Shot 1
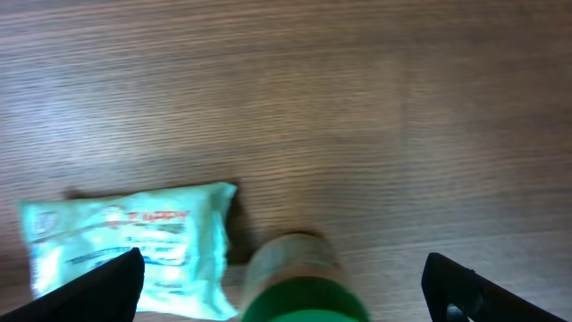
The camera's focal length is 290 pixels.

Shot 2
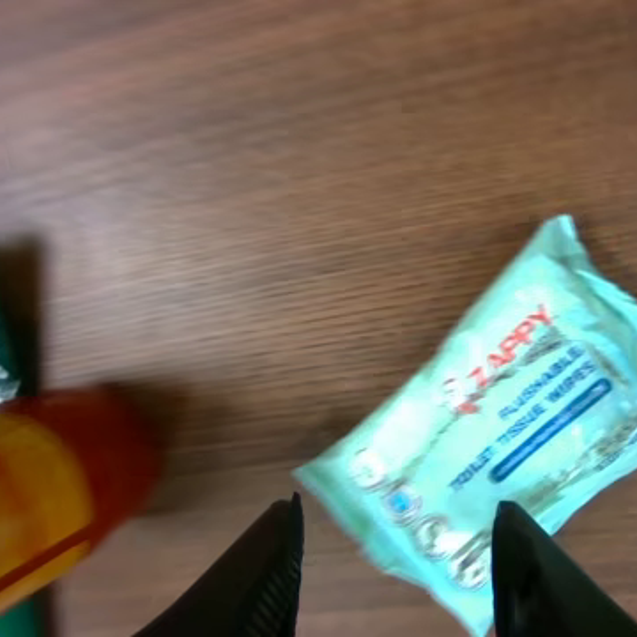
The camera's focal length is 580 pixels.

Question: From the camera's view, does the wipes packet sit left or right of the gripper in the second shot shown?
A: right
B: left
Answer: A

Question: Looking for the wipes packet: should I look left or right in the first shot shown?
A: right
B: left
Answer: B

